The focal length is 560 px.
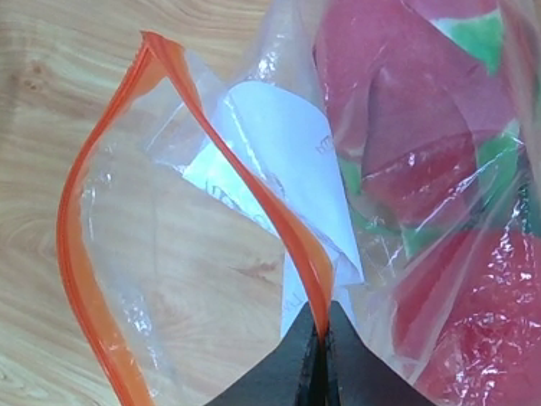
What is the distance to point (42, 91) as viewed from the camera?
37.0 cm

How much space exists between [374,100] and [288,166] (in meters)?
0.053

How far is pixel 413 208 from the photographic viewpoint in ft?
0.627

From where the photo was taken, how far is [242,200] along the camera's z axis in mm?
160

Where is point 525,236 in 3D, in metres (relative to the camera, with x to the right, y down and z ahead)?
(0.095, 0.012, 0.198)

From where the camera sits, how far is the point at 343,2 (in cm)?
20.3

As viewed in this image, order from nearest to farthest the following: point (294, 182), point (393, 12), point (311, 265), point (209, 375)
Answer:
1. point (311, 265)
2. point (294, 182)
3. point (393, 12)
4. point (209, 375)

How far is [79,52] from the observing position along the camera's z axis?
1.183 ft

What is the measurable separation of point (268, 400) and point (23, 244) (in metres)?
0.331

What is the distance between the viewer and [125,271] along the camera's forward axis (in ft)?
1.126

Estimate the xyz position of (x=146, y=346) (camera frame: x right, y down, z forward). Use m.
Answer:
(-0.074, 0.086, 0.337)

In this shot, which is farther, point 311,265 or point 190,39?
point 190,39

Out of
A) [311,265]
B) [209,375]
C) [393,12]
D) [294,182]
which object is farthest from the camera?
[209,375]

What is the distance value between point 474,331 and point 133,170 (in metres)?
0.223

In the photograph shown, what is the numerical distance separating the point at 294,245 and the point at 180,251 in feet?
0.673

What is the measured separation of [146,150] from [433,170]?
0.200 metres

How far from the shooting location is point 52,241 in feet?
1.195

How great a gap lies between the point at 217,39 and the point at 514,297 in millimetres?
216

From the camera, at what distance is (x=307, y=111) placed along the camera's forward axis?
163 mm

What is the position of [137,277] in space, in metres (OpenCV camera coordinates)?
(-0.079, 0.045, 0.340)

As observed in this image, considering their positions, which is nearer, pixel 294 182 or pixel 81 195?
pixel 294 182

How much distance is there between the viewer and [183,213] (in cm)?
33.1
